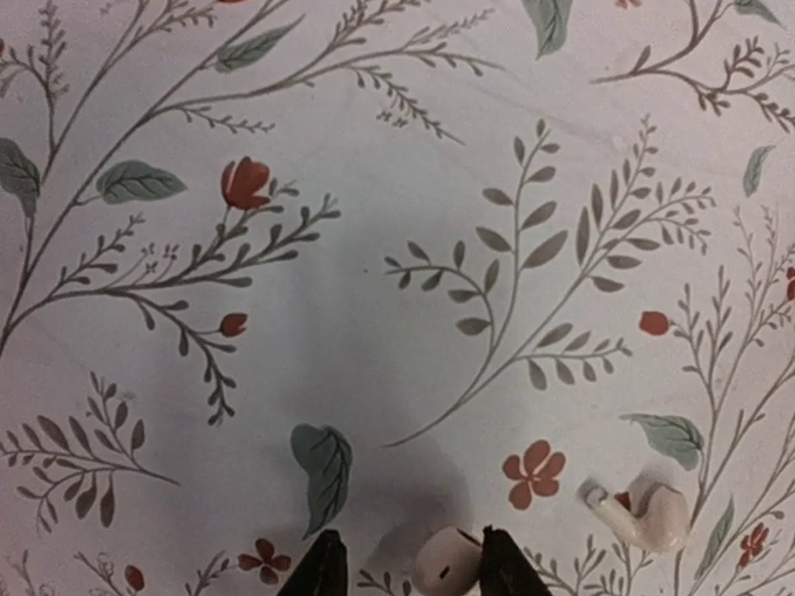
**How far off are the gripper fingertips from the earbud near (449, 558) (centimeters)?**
0.8 cm

